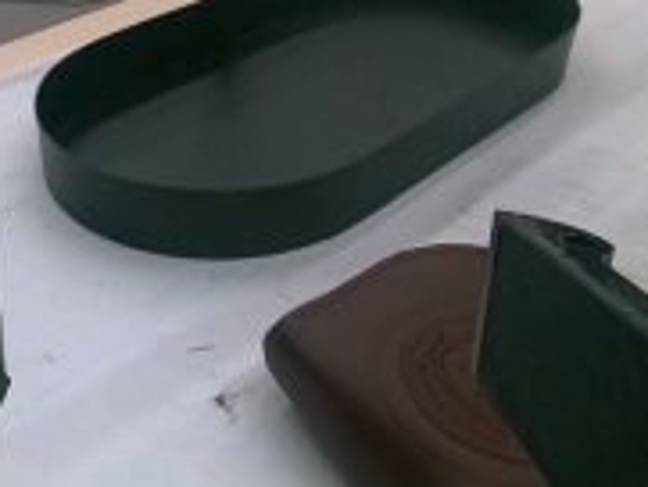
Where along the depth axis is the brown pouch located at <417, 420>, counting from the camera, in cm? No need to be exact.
Around 19cm.
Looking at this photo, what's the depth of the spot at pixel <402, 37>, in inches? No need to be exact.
18in or so.
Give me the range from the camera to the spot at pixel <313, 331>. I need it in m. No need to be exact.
It's about 0.21m away.
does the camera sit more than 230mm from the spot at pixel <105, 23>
yes
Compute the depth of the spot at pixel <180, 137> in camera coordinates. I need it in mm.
It's about 348mm away.
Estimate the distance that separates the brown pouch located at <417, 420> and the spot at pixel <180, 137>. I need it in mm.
Best guess: 200mm.
